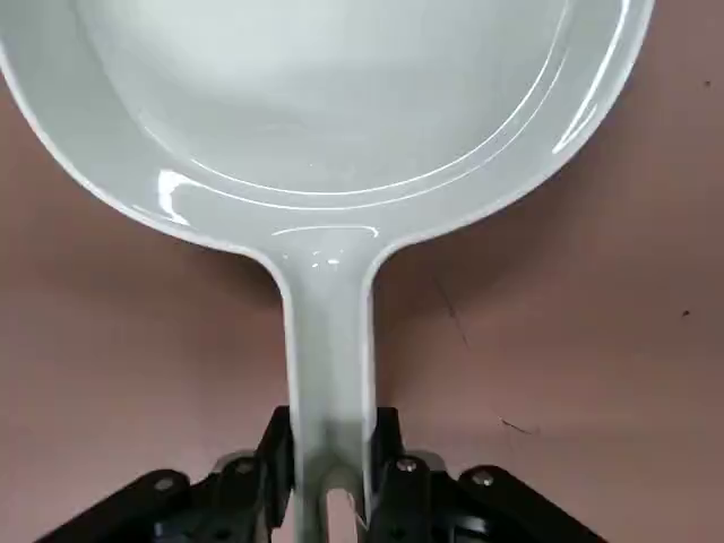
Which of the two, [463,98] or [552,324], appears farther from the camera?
[552,324]

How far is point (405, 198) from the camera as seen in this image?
17.9 cm

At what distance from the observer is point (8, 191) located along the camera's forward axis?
0.674 feet

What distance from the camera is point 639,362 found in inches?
8.41

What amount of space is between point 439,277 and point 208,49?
5.60 inches

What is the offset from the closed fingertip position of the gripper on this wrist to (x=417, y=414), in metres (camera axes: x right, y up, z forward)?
(0.037, -0.018, 0.069)

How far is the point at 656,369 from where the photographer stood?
21.4cm

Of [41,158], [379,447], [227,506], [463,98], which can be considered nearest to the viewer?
[227,506]

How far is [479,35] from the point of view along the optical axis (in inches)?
6.93

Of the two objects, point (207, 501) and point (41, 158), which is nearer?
point (207, 501)

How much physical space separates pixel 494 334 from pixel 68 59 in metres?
0.21

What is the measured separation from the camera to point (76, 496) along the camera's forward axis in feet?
0.81

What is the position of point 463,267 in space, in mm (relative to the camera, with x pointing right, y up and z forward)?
(47, 3, 206)

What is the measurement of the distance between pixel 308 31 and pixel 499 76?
81mm

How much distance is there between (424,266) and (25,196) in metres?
0.19

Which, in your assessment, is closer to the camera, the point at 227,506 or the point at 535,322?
the point at 227,506

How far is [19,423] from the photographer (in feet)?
0.77

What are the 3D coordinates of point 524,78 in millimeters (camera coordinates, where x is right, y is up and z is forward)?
(64, 78, 174)

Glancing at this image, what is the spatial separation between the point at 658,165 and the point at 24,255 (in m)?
0.30

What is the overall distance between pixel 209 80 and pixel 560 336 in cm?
19.9

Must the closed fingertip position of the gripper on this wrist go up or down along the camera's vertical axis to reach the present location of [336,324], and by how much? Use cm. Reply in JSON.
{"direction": "up", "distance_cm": 3.8}

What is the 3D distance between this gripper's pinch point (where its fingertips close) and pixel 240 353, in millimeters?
86

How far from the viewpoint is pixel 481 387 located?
0.721 ft

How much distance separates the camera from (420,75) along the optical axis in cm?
18.3

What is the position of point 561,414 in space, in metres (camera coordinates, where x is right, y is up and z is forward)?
(0.101, -0.072, 0.222)

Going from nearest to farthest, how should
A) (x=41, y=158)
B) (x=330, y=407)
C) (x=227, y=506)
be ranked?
(x=227, y=506), (x=330, y=407), (x=41, y=158)

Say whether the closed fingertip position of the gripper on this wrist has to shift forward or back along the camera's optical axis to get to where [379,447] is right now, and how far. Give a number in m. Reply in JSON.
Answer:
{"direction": "back", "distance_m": 0.033}
